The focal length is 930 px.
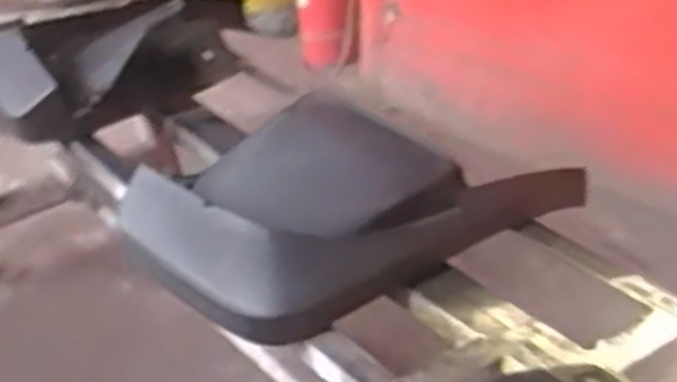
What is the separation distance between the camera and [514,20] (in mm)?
1615

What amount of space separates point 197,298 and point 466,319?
208mm

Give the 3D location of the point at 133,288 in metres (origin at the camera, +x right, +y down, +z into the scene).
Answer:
(-0.294, 0.140, 1.319)

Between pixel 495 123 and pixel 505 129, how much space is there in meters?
0.020

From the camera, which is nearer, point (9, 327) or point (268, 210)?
point (268, 210)

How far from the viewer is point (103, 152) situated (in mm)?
930

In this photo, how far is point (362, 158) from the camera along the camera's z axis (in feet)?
2.634

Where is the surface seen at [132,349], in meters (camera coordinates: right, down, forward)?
(-0.280, 0.215, 1.243)

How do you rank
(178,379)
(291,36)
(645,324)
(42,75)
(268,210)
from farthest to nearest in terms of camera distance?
1. (291,36)
2. (178,379)
3. (42,75)
4. (268,210)
5. (645,324)

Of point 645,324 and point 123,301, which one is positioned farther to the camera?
point 123,301

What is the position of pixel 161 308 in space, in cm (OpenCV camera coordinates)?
(-24.8, 16.5, 128.7)

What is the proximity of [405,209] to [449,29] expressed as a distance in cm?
92.9

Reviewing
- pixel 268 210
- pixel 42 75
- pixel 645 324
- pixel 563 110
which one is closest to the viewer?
pixel 645 324

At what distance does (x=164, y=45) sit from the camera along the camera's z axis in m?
0.991

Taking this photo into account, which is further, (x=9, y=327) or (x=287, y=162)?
(x=9, y=327)

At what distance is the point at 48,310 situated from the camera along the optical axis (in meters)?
1.301

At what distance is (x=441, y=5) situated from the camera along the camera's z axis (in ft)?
5.437

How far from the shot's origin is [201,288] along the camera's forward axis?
0.703m

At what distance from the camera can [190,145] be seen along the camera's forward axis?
97.5cm

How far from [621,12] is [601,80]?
0.118 m

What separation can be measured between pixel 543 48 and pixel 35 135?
935mm

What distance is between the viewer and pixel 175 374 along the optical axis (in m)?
1.203

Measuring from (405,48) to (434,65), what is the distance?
0.068m
